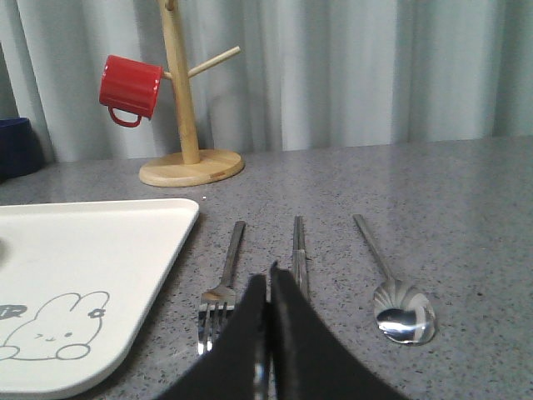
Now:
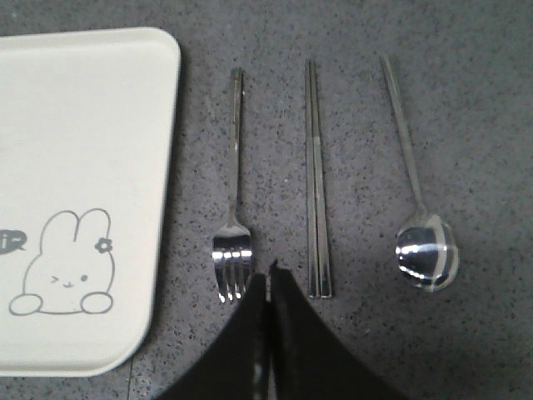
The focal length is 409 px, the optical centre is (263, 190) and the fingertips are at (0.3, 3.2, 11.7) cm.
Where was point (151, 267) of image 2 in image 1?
[135, 323]
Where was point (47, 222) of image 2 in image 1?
[51, 299]
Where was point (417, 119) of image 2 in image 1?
[385, 244]
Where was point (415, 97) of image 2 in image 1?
[383, 234]
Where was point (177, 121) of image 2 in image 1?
[186, 244]
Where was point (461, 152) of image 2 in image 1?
[426, 261]
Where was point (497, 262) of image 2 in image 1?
[474, 324]
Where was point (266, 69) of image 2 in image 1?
[264, 222]
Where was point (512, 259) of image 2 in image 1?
[488, 323]
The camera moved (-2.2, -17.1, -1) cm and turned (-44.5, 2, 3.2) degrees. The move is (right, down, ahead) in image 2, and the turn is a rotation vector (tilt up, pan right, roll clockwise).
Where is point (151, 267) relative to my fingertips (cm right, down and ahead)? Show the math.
Same point in image 1: (135, 323)
Lens distortion: small
Without the rotation = (135, 323) rotated by (44.5, -2, -3.2) degrees = (109, -6)
Shift in y = -6 − 267 = -273 px
Pixels from centre = -6 − 190 = -196 px
Depth = (focal length × move down − pixels from centre × move ahead) ÷ shift = (409 × (-17.1) − (-196) × (-1)) ÷ (-273) = (-6993.9 − 196) ÷ (-273) = -7189.9 ÷ (-273) = 26.3 cm
Right of the camera = (x − centre x) × depth ÷ focal length = (151 − 263) × 26.3 ÷ 409 = -7.2 cm
Down from the camera = (y − centre y) × depth ÷ focal length = (267 − 190) × 26.3 ÷ 409 = 5.0 cm
From the fingertips = (right, down, depth) − fingertips = (-7.2, 5.0, 26.3) − (0.3, 3.2, 11.7) = (-7.5, 1.8, 14.6) cm
Between the fingers? no
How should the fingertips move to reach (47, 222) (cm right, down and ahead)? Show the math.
Same point in image 1: (51, 299)
Lens distortion: small
Without the rotation = (51, 299) rotated by (44.5, -2, -3.2) degrees = (7, -28)
Shift in y = -28 − 222 = -250 px
Pixels from centre = -28 − 190 = -218 px
Depth = (focal length × move down − pixels from centre × move ahead) ÷ shift = (409 × (-17.1) − (-218) × (-1)) ÷ (-250) = (-6993.9 − 218) ÷ (-250) = -7211.9 ÷ (-250) = 28.8 cm
Right of the camera ≈ -15.0 cm
Down from the camera ≈ 2.2 cm
From the fingertips = (right, down, depth) − fingertips = (-15.0, 2.2, 28.8) − (0.3, 3.2, 11.7) = (-15.3, -1.0, 17.1) cm
Between the fingers? no
